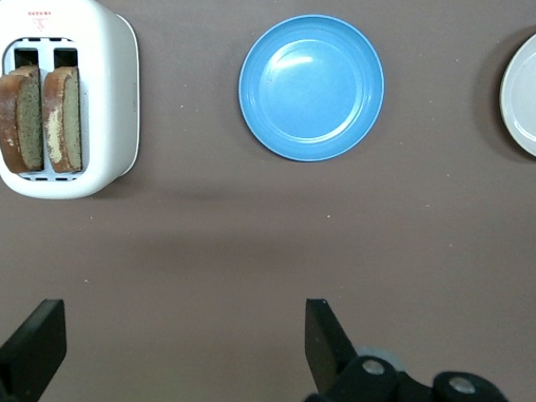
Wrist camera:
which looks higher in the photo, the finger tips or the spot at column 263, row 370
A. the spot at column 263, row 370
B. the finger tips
B
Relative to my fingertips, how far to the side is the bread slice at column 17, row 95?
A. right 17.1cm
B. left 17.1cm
B
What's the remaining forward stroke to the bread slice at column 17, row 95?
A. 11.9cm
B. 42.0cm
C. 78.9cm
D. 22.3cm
D
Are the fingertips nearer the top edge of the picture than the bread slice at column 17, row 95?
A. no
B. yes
A
